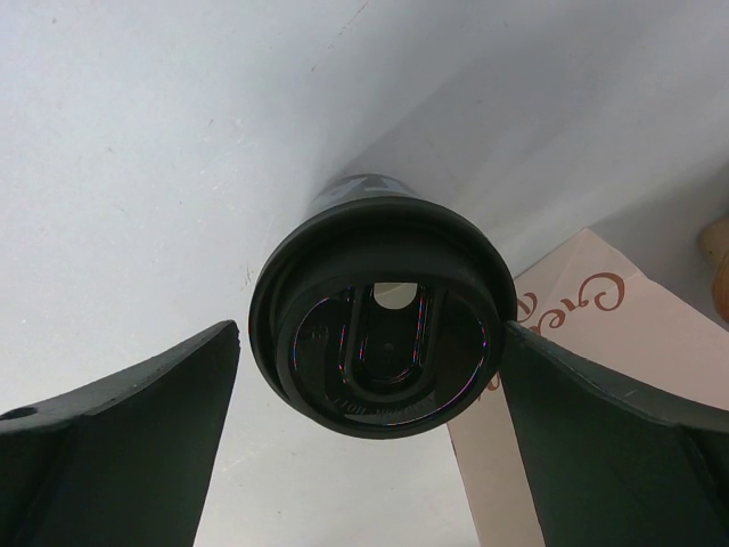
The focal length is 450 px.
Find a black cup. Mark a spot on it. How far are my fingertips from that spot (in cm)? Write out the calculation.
Where the fingertips would meet: at (366, 327), depth ≈ 14.9 cm
Black cup: at (385, 299), depth ≈ 12.8 cm
Ahead = object depth - fingertip depth = 12.8 - 14.9 = -2.1 cm
Right of the fingertips ≈ 0.6 cm
Down from the fingertips ≈ -1.0 cm
Distance = √(ahead² + right² + down²) = √((-2.1)² + 0.6² + (-1.0)²) = 2.4 cm
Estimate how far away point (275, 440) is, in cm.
29.5
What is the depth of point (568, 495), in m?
0.096
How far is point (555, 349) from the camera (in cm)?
11.2
